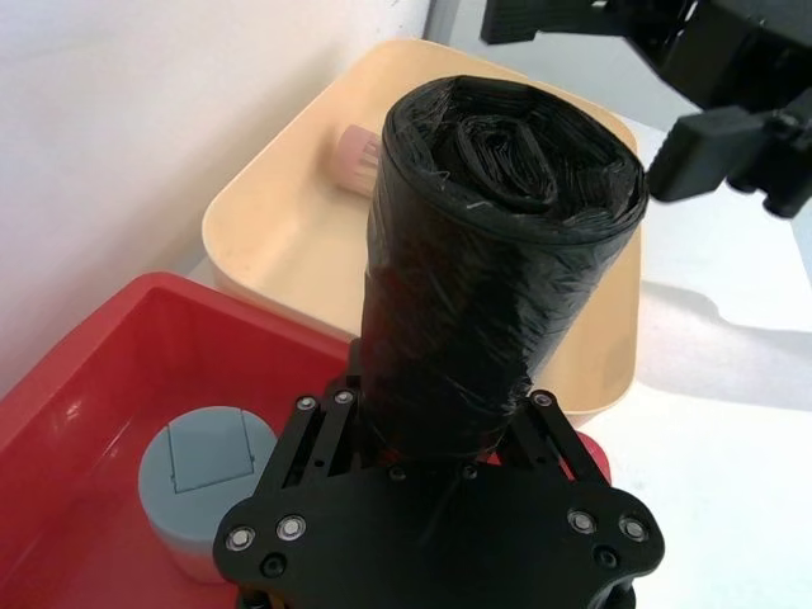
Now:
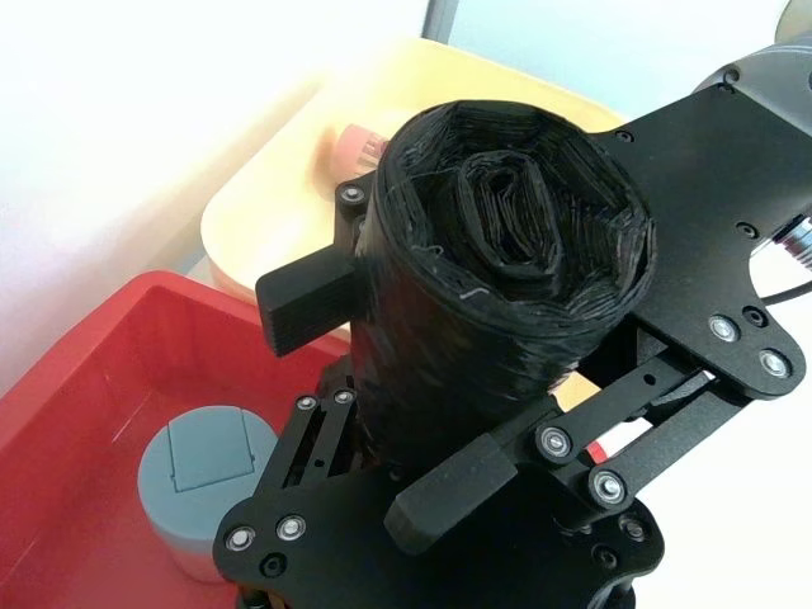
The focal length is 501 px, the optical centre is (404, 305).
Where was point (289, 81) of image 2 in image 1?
[290, 82]
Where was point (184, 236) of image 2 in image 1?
[184, 237]
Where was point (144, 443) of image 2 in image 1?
[143, 444]
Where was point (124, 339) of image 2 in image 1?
[124, 340]
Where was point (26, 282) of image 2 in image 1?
[25, 283]
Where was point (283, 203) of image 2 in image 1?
[283, 204]
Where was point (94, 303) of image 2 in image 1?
[94, 304]
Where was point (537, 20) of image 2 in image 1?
hidden
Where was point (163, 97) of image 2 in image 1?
[163, 97]
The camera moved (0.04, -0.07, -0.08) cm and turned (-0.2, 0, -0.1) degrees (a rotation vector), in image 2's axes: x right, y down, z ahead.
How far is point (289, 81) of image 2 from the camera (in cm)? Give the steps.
Match in image 1: (290, 82)
Lens distortion: small
Corrected for the turn = (290, 82) rotated by (0.2, 0, 0.1) degrees = (290, 80)
Parallax in x = 290 - 289 = 1 px, too small to triangulate
Depth by eye: about 38.7 cm
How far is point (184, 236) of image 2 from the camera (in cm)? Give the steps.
Match in image 1: (184, 237)
Lens distortion: small
Corrected for the turn = (184, 237) rotated by (0.2, 0, 0.1) degrees = (184, 235)
Parallax in y = 235 - 236 = -1 px, too small to triangulate
Depth by eye: about 33.7 cm
